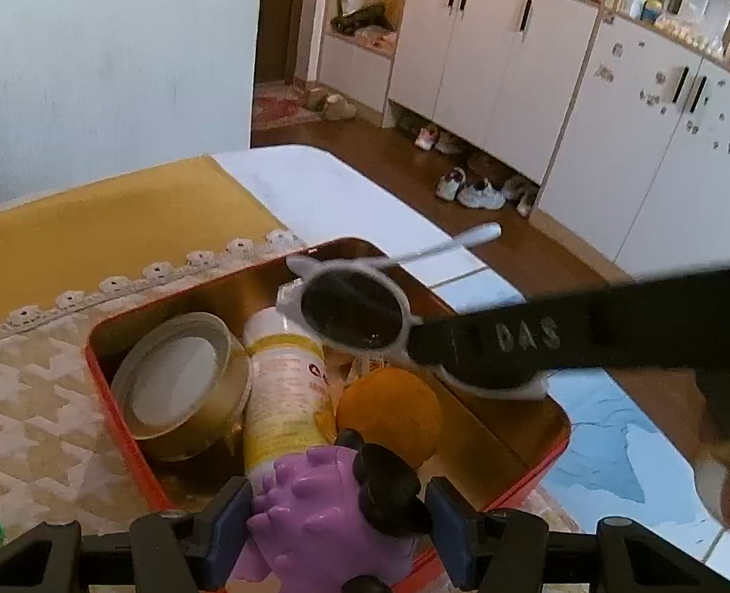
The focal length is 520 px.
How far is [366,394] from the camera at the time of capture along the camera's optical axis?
0.800ft

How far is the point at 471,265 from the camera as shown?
0.451m

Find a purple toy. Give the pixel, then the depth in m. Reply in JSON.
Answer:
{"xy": [324, 519], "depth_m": 0.126}

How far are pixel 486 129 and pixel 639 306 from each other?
87.97 inches

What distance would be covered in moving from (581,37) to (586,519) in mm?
1895

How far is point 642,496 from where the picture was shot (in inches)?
11.33

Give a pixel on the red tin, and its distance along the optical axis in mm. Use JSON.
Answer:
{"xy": [518, 492], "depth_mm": 211}

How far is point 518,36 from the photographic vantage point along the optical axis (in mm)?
1853

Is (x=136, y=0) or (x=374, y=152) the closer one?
(x=136, y=0)

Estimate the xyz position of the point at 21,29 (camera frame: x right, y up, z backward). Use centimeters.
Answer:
(-67.8, 57.7, -78.4)

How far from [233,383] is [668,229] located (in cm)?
182.3

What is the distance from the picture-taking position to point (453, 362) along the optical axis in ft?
0.467

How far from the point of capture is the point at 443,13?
2.086 meters

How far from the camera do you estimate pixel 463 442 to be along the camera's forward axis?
0.289 meters

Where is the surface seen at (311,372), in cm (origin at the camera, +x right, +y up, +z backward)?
(-2.6, -3.7, -25.3)

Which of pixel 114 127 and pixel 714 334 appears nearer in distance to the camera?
pixel 714 334

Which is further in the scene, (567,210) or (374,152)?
(374,152)

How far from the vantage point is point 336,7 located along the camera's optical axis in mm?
2690

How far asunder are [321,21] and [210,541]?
10.204ft
